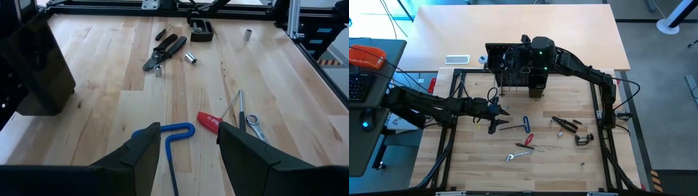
What's the along-axis gap between the gripper tips and the red-handled screwdriver near (209, 120)? A rough figure will do.
Answer: Roughly 17 cm ahead of the tips.
If the gripper were to line up with the red-handled screwdriver near (209, 120), would it shift left or right?
Answer: The answer is right.
How far does the silver wrench near (254, 123) sit from the gripper fingertips? A rough figure will do.
Answer: Around 24 cm, I'd say.
